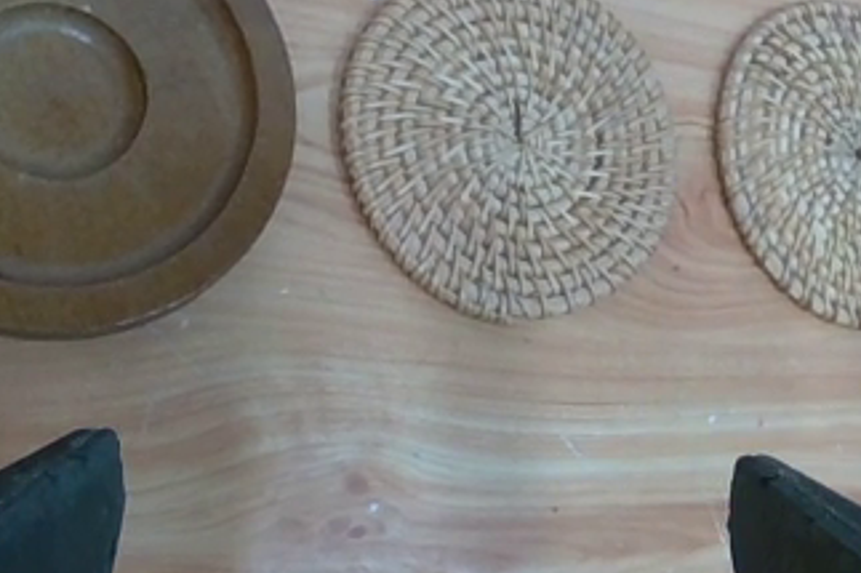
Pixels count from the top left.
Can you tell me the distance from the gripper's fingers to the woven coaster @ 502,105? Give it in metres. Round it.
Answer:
0.15 m
